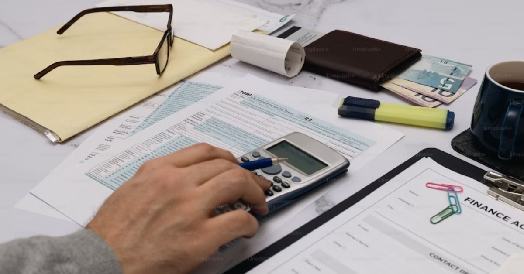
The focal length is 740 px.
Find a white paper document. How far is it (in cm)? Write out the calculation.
Location: (219, 128)
Opposite edges: (31, 191), (400, 133)
Span in the image = sqrt((400 - 31)^2 + (191 - 133)^2) = 374 px
Real span: about 36.2 cm
Depth = focal length * real span / span in the image = 740 * 36.2 / 374 = 71.6 cm
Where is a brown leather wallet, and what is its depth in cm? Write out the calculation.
Location: (358, 58)
Opposite edges: (306, 55), (418, 59)
Span in the image = sqrt((418 - 306)^2 + (59 - 55)^2) = 112 px
Real span: about 12.2 cm
Depth = focal length * real span / span in the image = 740 * 12.2 / 112 = 80.6 cm
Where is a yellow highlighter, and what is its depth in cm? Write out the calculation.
Location: (396, 114)
Opposite edges: (339, 106), (453, 121)
Span in the image = sqrt((453 - 339)^2 + (121 - 106)^2) = 115 px
Real span: about 11.2 cm
Depth = focal length * real span / span in the image = 740 * 11.2 / 115 = 72.1 cm
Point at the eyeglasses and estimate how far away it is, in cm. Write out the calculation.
Location: (147, 59)
Opposite edges: (34, 75), (172, 33)
Span in the image = sqrt((172 - 34)^2 + (75 - 33)^2) = 144 px
Real span: about 15.9 cm
Depth = focal length * real span / span in the image = 740 * 15.9 / 144 = 81.7 cm
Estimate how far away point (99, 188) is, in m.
0.66
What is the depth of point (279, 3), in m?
0.99
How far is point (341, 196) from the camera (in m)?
0.64
